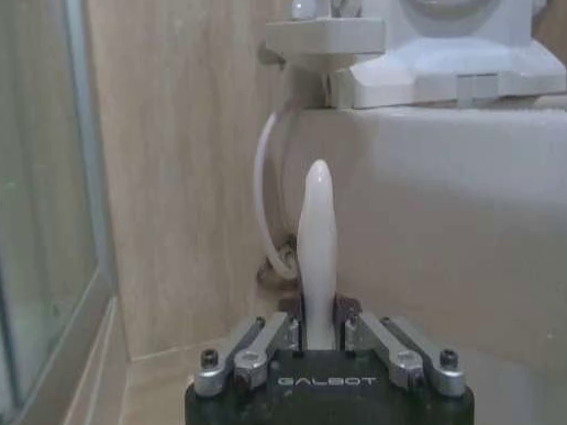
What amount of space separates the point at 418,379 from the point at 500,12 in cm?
62.0

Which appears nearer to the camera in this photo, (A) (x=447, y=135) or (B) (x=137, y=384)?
(A) (x=447, y=135)

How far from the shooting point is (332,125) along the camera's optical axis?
1.720 feet

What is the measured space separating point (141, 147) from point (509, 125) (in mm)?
715

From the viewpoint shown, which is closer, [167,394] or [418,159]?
[418,159]

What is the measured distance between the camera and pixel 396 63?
0.52 m

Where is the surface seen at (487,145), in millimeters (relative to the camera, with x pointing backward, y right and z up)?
(-299, 178, 44)

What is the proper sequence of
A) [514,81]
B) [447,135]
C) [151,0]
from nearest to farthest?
[447,135] < [514,81] < [151,0]

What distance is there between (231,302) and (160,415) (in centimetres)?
24.8

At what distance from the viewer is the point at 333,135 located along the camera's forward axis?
1.697 feet

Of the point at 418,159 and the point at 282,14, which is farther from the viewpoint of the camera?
the point at 282,14

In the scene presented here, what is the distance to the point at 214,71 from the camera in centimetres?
81.0

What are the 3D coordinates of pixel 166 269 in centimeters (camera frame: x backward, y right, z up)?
(-84.4, -27.0, -9.8)

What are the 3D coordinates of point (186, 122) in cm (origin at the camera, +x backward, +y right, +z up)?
(-80.9, -21.8, 15.2)

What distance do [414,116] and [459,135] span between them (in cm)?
6.2

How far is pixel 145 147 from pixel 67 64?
18.4cm

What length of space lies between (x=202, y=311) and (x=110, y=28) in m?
0.52

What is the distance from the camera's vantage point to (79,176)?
0.74m

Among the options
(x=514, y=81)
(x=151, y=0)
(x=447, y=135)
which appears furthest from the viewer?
(x=151, y=0)

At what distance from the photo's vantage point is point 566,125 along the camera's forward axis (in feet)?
0.82

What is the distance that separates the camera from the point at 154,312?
846 mm

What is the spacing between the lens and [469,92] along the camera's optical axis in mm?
529

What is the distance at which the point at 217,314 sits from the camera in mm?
904
